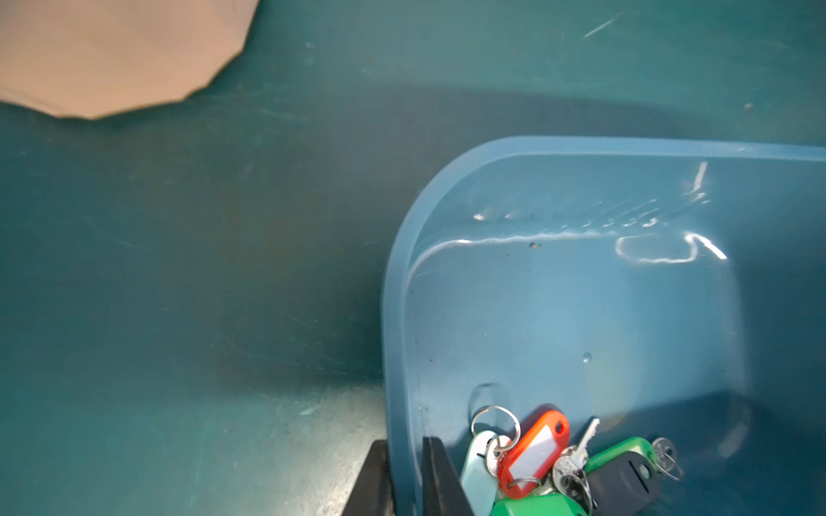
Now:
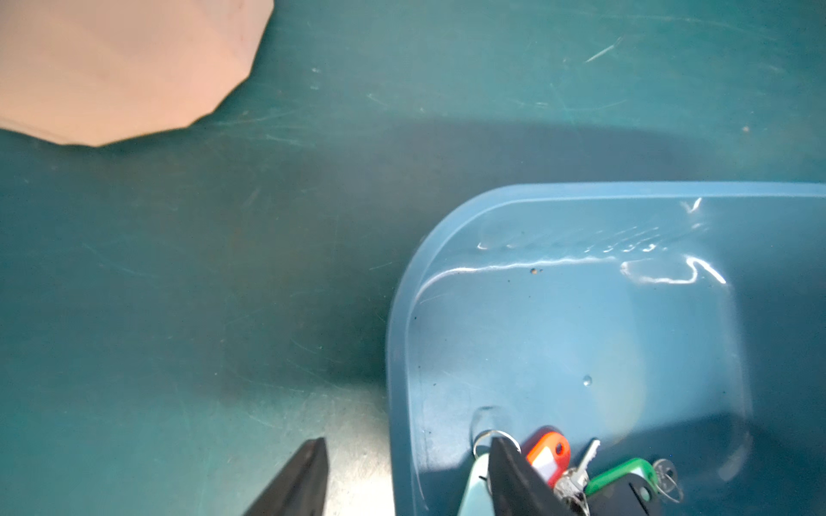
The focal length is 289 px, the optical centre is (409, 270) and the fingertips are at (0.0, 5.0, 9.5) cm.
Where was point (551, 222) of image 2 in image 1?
[549, 189]
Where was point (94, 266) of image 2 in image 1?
[91, 239]
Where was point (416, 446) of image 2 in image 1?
[412, 421]
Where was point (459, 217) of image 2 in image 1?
[453, 172]
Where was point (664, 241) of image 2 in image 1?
[664, 216]
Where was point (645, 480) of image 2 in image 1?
[645, 458]
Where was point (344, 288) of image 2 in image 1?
[339, 262]
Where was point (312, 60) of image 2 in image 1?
[305, 34]
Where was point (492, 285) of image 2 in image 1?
[490, 259]
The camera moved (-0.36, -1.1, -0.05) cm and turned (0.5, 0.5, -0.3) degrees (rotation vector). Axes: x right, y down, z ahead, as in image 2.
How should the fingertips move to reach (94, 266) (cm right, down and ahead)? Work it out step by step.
In image 1: (91, 239)
Lens distortion: small
With the camera's turn undone = (91, 239) rotated by (-0.5, -0.5, 0.3) degrees = (86, 240)
Shift in y = 240 - 266 = -26 px
Pixels from centre = 240 - 270 = -30 px
Depth = (focal length * move down - pixels from centre * move ahead) / shift = (289 * (-1.1) - (-30) * (-0.05)) / (-26) = (-317.9 - 1.5) / (-26) = -319.4 / (-26) = 12.3 cm
Right of the camera = (x - centre x) * depth / focal length = (94 - 409) * 12.3 / 289 = -13.4 cm
Down from the camera = (y - centre y) * depth / focal length = (266 - 270) * 12.3 / 289 = -0.2 cm
From the fingertips = (right, down, depth) - fingertips = (-13.4, -0.2, 12.3) - (0.0, 5.0, 9.5) = (-13.4, -5.2, 2.8) cm
Between the fingers? no
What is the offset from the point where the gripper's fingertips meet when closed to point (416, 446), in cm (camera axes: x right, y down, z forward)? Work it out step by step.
In image 1: (412, 421)
Lens distortion: small
With the camera's turn undone = (412, 421) rotated by (-0.5, -0.5, 0.3) degrees = (409, 424)
Shift in y = 424 - 446 = -22 px
Pixels from centre = 424 - 270 = 154 px
Depth = (focal length * move down - pixels from centre * move ahead) / shift = (289 * (-1.1) - 154 * (-0.05)) / (-22) = (-317.9 - (-7.7)) / (-22) = -310.2 / (-22) = 14.1 cm
Right of the camera: about 0.4 cm
Down from the camera: about 8.0 cm
From the fingertips = (right, down, depth) - fingertips = (0.4, 8.0, 14.1) - (0.0, 5.0, 9.5) = (0.4, 3.0, 4.6) cm
Between the fingers? no
